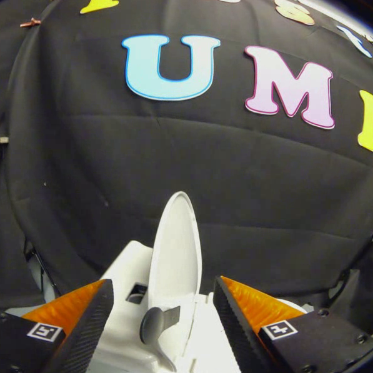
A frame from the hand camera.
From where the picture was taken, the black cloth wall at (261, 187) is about 65.1 cm away.
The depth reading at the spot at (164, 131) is 60.1 cm.
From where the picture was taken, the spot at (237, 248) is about 74.8 cm away.
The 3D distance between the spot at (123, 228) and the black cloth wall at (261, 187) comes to 55.4 cm.
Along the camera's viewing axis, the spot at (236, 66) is 50.3 cm out.
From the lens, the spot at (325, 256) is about 76.5 cm away.
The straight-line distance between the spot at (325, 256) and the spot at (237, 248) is 51.7 cm.
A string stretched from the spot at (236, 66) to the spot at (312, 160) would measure 43.5 cm.
